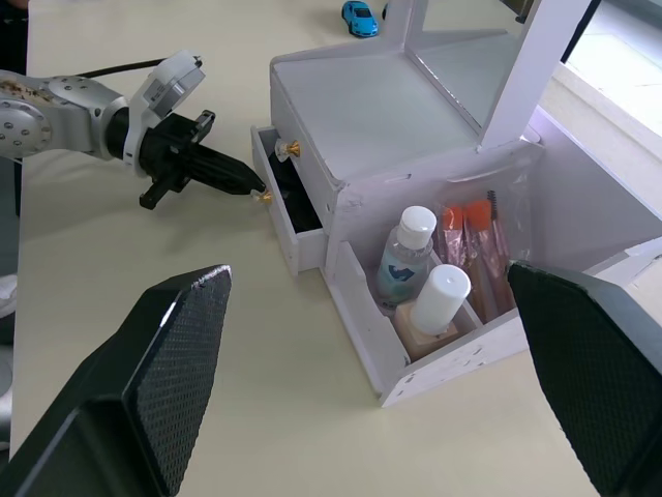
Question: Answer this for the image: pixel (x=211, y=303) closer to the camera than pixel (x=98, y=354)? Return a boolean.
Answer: False

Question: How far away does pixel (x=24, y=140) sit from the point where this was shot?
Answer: ~33.8 centimeters.

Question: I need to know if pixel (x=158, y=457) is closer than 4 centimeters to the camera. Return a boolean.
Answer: False

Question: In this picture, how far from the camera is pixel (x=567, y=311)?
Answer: ~7.8 centimeters.

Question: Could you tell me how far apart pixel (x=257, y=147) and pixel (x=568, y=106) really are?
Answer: ~48.2 centimeters.

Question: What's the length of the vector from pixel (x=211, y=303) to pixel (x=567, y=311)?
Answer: ~7.2 centimeters.

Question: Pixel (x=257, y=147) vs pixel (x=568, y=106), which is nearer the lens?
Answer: Pixel (x=257, y=147).

